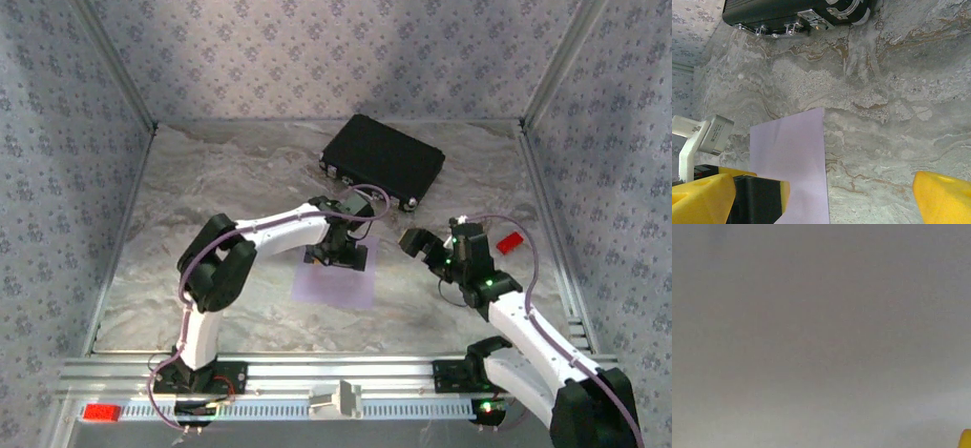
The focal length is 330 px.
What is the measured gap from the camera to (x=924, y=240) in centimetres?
9.4

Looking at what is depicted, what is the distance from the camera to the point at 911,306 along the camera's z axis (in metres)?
0.10

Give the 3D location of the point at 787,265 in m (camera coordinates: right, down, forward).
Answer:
(-0.010, -0.020, 0.092)

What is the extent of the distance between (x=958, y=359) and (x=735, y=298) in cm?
7.3

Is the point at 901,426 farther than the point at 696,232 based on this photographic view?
Yes

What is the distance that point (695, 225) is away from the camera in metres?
0.09

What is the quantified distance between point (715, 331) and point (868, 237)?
5.2 centimetres

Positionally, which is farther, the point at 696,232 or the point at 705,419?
the point at 705,419

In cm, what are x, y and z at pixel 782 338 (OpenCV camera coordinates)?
(-1.2, 0.1, 10.0)

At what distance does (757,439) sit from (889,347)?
5.4 cm

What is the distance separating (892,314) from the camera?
0.10 meters

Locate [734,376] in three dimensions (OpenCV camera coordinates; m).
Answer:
(-0.028, 0.013, 0.103)

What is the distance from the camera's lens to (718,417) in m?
0.11

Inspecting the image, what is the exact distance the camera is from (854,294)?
0.10m

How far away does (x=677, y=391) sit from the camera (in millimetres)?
103

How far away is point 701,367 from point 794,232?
0.165 feet

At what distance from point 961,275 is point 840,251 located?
37mm

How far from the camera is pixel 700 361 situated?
0.10 meters

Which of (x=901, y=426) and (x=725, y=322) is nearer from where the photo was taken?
(x=725, y=322)

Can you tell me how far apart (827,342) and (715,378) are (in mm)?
38

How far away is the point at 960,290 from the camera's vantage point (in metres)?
0.10
